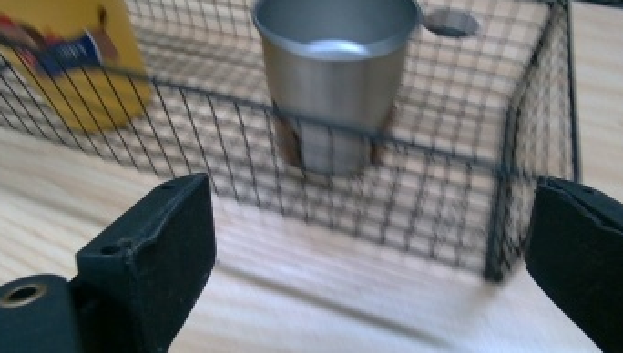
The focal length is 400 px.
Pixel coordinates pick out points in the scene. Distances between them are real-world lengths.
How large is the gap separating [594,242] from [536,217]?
0.016 meters

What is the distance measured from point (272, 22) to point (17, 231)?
0.173m

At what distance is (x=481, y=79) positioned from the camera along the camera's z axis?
0.287 metres

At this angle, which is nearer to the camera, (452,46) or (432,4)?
(452,46)

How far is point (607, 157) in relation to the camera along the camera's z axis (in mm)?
233

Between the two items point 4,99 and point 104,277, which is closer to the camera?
point 104,277

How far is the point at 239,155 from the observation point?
243mm

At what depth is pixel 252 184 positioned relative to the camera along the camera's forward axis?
22.9cm

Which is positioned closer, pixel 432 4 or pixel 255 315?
pixel 255 315

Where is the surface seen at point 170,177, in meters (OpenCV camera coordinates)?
(-0.082, 0.001, 0.236)

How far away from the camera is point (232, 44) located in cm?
32.4

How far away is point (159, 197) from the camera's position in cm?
8.1

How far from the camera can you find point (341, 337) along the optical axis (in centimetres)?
17.3

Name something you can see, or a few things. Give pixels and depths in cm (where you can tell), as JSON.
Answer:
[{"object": "yellow cup", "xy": [62, 39], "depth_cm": 20.9}, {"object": "mesh", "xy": [536, 82]}, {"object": "steel cup", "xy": [339, 64], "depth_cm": 16.4}]

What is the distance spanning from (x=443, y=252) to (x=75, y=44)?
0.716 ft

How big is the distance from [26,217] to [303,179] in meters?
0.150

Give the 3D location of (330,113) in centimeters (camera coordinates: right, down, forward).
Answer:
(0.9, -2.9, 18.6)

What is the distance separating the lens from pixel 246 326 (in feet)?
0.583
